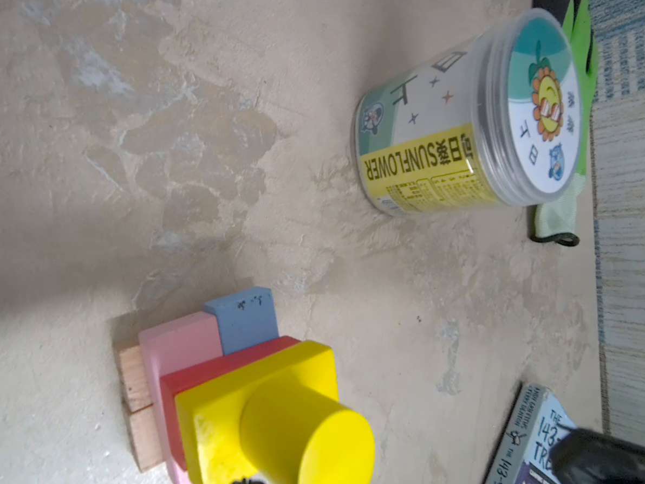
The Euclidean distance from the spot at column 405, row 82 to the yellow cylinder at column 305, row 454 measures 19.1 centimetres.
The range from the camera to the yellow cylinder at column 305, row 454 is 9.4 centimetres.
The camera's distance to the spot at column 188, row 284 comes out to 16.4 centimetres.
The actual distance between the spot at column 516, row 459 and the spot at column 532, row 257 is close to 17.6 centimetres.
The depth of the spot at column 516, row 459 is 34.4 centimetres.
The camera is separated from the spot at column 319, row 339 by 21.9 centimetres.
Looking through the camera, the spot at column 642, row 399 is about 55.9 centimetres away.
